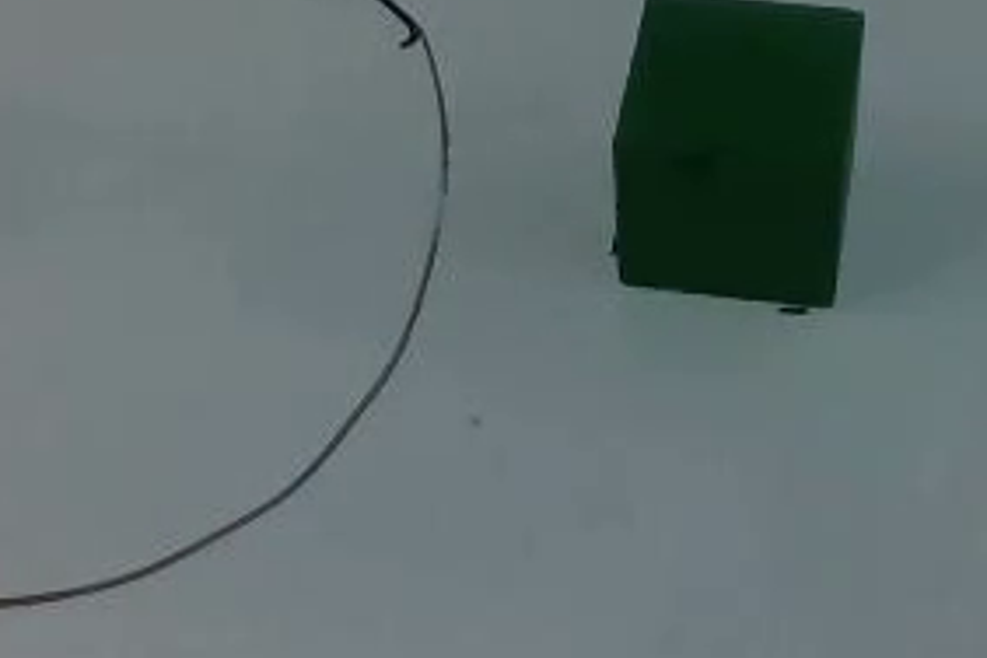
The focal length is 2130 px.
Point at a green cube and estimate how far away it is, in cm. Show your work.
Location: (733, 152)
Endpoints: (719, 291), (747, 2)
Span in the image = √((747 - 719)² + (291 - 2)²) = 290 px
Physical span ≈ 6.4 cm
Depth = focal length · physical span / span in the image = 2130 · 6.4 / 290 = 47.0 cm
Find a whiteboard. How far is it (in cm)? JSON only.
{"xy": [71, 250], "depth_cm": 50.3}
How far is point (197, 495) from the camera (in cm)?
45.4
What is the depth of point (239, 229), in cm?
50.5
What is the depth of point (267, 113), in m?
0.530
